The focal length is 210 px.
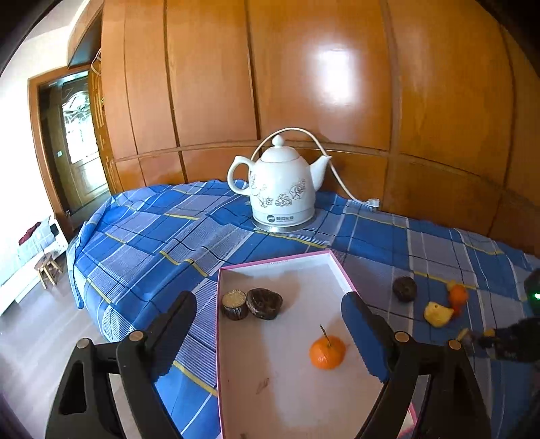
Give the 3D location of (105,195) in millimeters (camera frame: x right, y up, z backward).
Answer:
(-3085, 759, -2977)

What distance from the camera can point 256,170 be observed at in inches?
16.60

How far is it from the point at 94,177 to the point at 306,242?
435.5 centimetres

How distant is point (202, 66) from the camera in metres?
0.498

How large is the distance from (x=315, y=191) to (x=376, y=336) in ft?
1.335

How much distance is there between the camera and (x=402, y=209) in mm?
491

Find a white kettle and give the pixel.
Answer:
[280,189]

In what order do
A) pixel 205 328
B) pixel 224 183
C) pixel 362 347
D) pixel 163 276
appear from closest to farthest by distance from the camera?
pixel 362 347
pixel 205 328
pixel 163 276
pixel 224 183

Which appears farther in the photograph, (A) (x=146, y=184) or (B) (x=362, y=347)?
(A) (x=146, y=184)

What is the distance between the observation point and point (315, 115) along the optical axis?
0.473 m

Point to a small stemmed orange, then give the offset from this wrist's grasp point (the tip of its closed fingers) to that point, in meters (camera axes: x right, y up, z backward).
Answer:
[327,351], offset (0.063, -0.088, -0.059)

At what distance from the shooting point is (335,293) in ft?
0.967

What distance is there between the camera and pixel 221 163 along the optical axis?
2.290 feet

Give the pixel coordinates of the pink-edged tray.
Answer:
(280, 265)

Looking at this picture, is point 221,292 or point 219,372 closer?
point 219,372

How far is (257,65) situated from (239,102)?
13.4 cm

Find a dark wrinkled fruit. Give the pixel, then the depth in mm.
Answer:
[264,303], 263 mm

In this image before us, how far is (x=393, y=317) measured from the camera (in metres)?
0.247

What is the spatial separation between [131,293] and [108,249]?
26.1 centimetres

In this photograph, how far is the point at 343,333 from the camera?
9.33 inches

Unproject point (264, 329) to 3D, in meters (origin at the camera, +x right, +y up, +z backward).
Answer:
(-0.006, -0.125, -0.258)
